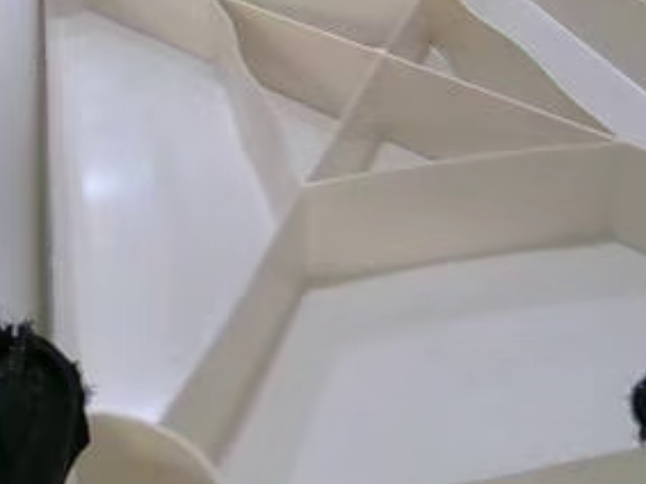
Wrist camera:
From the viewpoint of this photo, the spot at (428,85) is 0.318 m away.
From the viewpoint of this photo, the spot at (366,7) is 0.418 m away.
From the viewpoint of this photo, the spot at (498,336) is 0.255 m away.
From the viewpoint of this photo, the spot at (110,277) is 0.270 m away.
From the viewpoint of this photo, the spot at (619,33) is 0.397 m away.
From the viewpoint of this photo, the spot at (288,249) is 0.259 m away.
